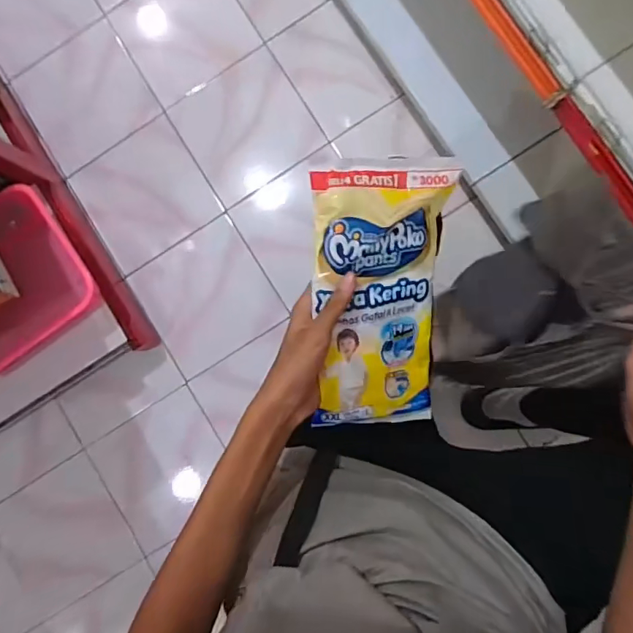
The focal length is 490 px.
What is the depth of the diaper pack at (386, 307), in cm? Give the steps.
Endpoints: (386, 158), (389, 422)
Actual size ≈ 26.7 cm
Size in pixels = √((389 − 386)² + (422 − 158)²) = 264 px
Distance = focal length × actual size ÷ size in pixels = 490 × 26.7 ÷ 264 = 49.6 cm
